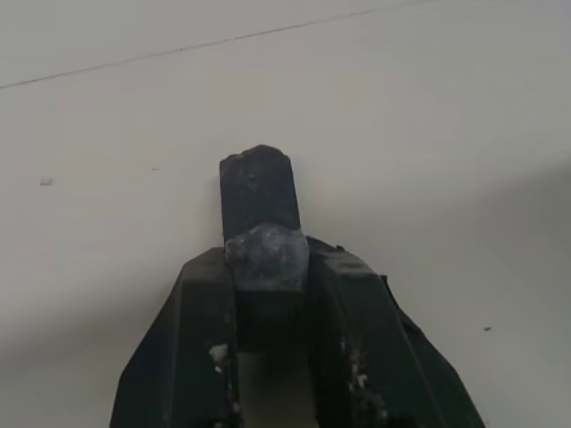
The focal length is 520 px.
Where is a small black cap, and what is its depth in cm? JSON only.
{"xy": [259, 194], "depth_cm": 10.0}
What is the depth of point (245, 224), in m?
0.096
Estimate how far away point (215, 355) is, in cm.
6.6
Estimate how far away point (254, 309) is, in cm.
8.7
